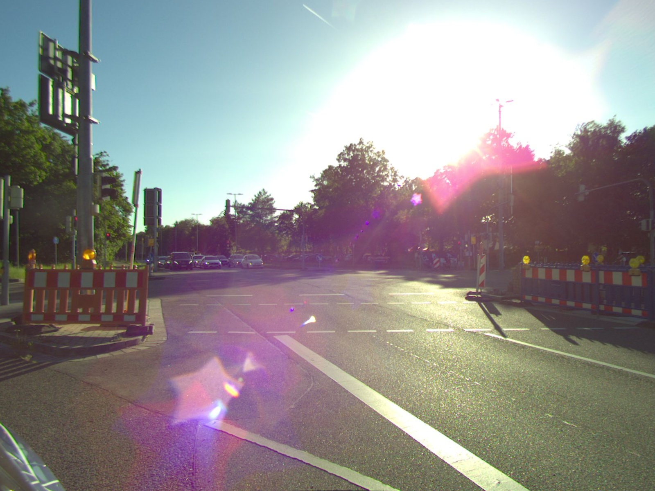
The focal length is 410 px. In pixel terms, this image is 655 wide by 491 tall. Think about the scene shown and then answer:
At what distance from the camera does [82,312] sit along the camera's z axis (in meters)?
10.2

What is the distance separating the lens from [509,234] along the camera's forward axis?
1880 inches

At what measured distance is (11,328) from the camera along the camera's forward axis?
7524mm

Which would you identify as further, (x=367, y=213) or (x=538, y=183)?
(x=367, y=213)

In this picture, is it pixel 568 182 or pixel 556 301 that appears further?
pixel 568 182

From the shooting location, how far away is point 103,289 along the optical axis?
7148 millimetres

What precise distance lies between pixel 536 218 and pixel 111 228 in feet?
169

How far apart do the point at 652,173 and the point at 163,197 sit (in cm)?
5363

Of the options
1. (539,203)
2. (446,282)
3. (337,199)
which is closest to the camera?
(446,282)

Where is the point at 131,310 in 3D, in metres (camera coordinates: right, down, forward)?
(-4.99, 1.61, 10.61)

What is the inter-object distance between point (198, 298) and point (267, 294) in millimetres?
2290

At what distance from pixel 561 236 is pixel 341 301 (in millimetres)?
41549

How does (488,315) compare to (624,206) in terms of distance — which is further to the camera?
(624,206)

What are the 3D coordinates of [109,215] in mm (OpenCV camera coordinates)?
(-24507, -3239, 46880)

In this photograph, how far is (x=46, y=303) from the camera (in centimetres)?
1269

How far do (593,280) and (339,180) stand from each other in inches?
2049

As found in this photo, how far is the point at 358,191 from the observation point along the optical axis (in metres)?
56.3

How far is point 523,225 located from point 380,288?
3603cm

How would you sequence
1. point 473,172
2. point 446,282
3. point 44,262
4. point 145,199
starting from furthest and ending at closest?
1. point 473,172
2. point 44,262
3. point 145,199
4. point 446,282

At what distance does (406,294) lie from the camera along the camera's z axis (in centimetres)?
1372

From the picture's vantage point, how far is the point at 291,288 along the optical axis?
16.9 meters

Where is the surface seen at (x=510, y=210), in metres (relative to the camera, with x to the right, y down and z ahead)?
(15.80, -2.95, 34.70)

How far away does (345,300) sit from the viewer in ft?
40.4
